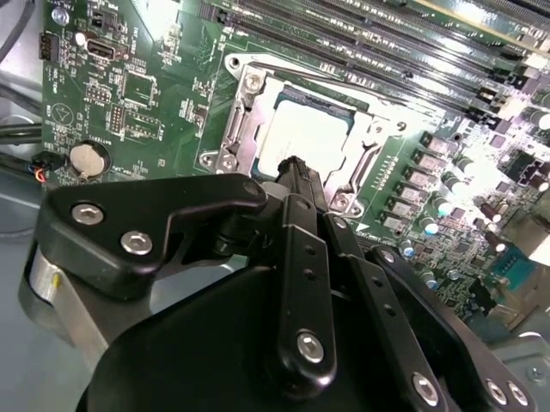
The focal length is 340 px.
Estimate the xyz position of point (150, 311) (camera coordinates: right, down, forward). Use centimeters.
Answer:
(-2.7, 2.4, 7.4)

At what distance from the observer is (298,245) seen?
0.094 m

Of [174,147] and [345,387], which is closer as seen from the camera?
[345,387]

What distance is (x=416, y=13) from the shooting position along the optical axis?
15.9 cm

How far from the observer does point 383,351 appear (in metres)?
0.073

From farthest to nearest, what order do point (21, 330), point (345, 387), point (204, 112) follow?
1. point (204, 112)
2. point (21, 330)
3. point (345, 387)

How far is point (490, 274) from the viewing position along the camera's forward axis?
0.228 metres

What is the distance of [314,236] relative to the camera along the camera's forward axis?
0.343ft

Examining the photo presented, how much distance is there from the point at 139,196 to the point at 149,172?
0.128m

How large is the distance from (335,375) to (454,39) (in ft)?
0.543

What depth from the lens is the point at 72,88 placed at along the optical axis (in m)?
0.186

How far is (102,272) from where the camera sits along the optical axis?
0.069m

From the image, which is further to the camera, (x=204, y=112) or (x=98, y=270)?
(x=204, y=112)

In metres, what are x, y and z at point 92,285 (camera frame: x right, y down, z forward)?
(-0.038, 0.017, 0.072)

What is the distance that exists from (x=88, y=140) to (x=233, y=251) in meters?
0.139

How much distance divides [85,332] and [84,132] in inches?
6.40

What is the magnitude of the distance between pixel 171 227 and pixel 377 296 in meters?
0.057

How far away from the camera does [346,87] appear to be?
6.92 inches

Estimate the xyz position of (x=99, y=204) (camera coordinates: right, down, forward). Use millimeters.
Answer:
(-40, 0, 78)

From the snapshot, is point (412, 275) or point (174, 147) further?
point (174, 147)

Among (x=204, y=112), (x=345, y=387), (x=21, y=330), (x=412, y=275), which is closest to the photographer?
(x=345, y=387)

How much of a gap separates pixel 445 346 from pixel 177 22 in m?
0.178

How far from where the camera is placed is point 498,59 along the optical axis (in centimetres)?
16.5
